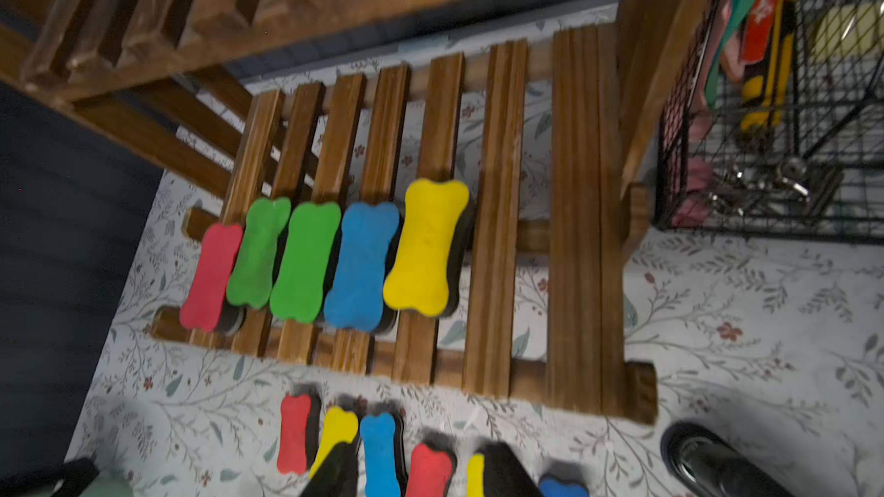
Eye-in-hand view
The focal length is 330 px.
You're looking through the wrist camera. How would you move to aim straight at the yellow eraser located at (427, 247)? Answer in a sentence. Slide 0.001 metres right and 0.018 metres up.
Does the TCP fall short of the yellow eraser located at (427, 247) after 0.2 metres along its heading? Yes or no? No
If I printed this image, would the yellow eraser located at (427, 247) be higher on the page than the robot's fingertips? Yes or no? Yes.
